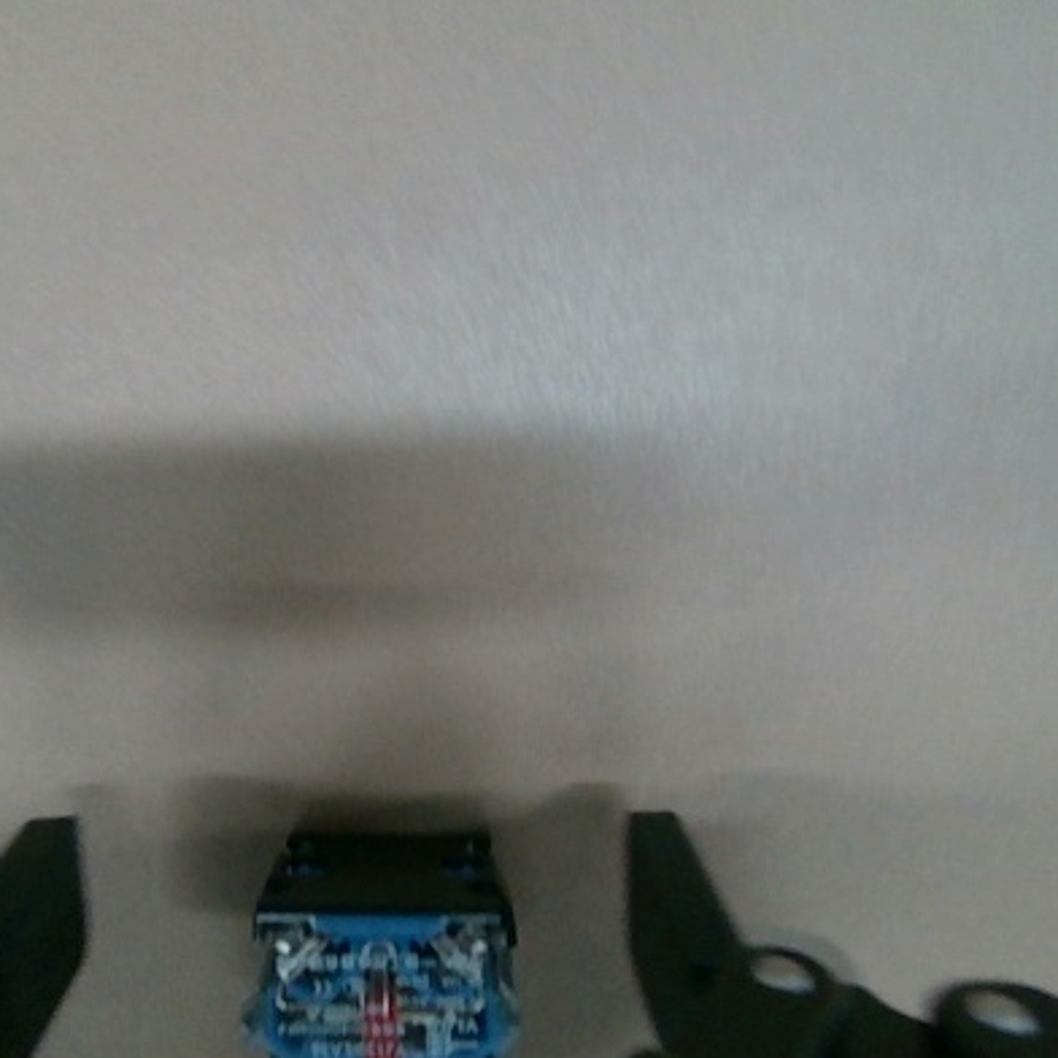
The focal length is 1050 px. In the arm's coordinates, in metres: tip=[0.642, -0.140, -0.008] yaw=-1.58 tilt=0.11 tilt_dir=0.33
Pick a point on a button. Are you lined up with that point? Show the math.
Button: at (376, 962)
Going straight down, the gripper lands at: (353, 843)
Offset right in the picture ≈ 0.005 m
Offset up in the picture ≈ -0.006 m
Picture right, in the arm's axes = (cos(yaw), sin(yaw)) = (cos(-1.58), sin(-1.58)) = (-0.009, -1.000)
Picture up, in the arm's axes = (-sin(yaw), cos(yaw)) = (1.000, -0.009)
Move = offset right × picture right + offset up × picture up = 0.005 × (-0.009, -1.000) + (-0.006) × (1.000, -0.009) = (-0.006, -0.005) m
Goal = tip + move = (0.642, -0.140) + (-0.006, -0.005) = (0.636, -0.145) m
Length of the move = √((-0.006)² + (-0.005)²) = 0.008 m
Lined up (within 0.02 m)? 0.008 < 0.02, so yes
